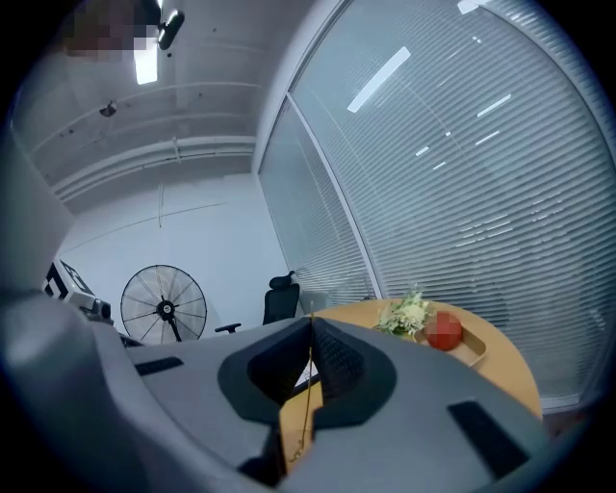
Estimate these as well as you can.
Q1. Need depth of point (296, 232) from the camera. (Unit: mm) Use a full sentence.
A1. The range from the camera to point (296, 232) is 1269 millimeters.

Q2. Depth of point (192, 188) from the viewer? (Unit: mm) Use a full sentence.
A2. Point (192, 188) is at a depth of 1519 millimeters.

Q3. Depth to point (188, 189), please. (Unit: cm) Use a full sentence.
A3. From the viewpoint of this photo, point (188, 189) is 149.1 centimeters away.

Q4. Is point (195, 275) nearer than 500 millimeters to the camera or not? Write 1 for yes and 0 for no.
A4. 0

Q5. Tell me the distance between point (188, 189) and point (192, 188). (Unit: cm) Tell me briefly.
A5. Straight-line distance, point (188, 189) to point (192, 188): 6.7 centimeters.

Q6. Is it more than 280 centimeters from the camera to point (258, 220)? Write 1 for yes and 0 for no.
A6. 0

